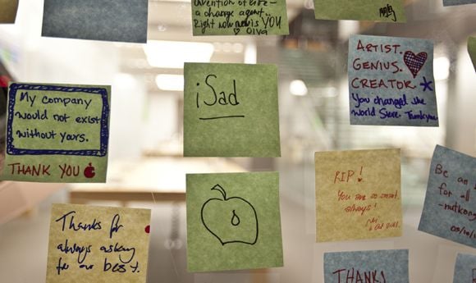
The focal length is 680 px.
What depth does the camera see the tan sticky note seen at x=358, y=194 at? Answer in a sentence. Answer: I'd estimate 22.1 inches.
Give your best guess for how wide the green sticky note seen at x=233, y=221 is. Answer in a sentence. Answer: I'd say 3.0 inches.
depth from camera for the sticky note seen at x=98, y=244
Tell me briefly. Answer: Around 20.7 inches.
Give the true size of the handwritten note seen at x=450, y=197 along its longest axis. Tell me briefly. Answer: About 3.0 inches, I think.
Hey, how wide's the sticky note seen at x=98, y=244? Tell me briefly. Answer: Approximately 3.0 inches.
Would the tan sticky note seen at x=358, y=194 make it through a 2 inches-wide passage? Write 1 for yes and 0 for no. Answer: 0
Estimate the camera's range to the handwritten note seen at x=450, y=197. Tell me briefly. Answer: Depth: 22.7 inches.
